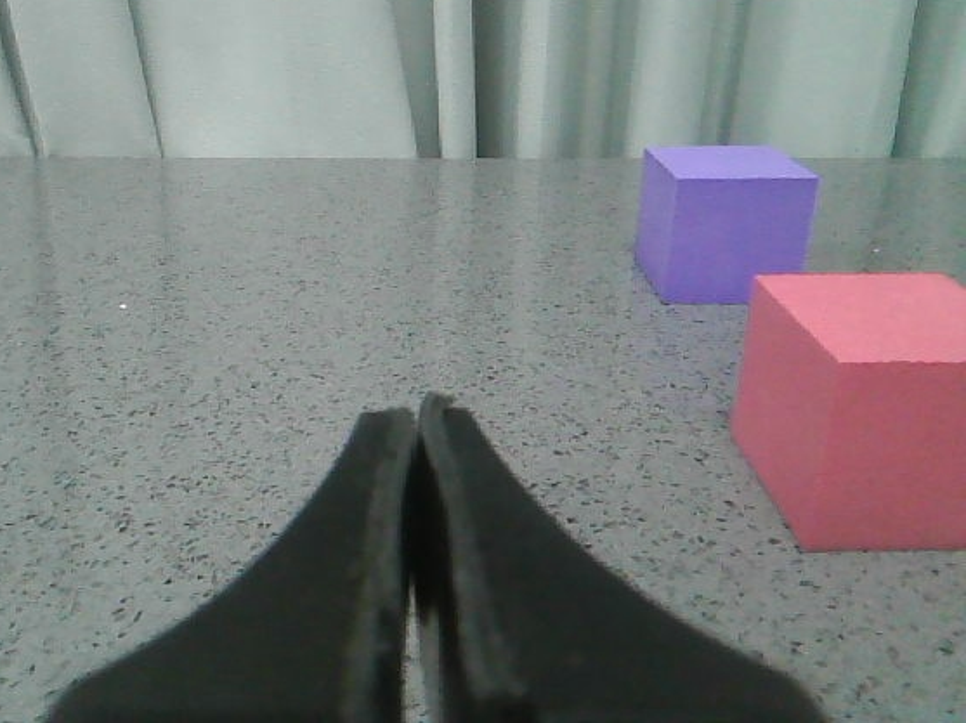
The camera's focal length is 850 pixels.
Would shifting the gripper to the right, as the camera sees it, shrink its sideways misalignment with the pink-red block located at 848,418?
yes
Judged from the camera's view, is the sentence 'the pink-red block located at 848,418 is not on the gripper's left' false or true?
true
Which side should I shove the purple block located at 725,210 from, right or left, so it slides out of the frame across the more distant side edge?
right
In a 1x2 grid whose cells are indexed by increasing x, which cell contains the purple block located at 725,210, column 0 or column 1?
column 1
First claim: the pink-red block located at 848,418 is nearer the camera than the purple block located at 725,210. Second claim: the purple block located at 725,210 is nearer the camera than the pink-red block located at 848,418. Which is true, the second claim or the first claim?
the first claim
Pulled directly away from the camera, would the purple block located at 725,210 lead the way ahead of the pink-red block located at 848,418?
yes
